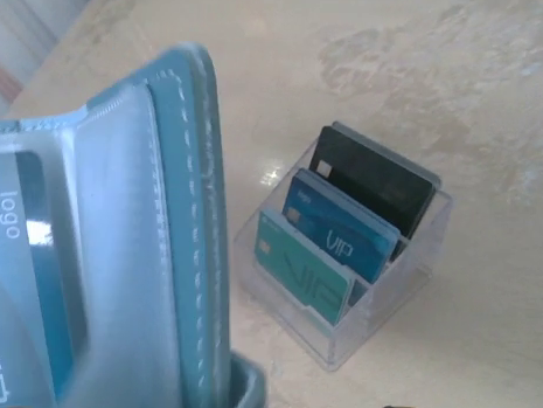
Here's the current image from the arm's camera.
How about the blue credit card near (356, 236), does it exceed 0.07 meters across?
No.
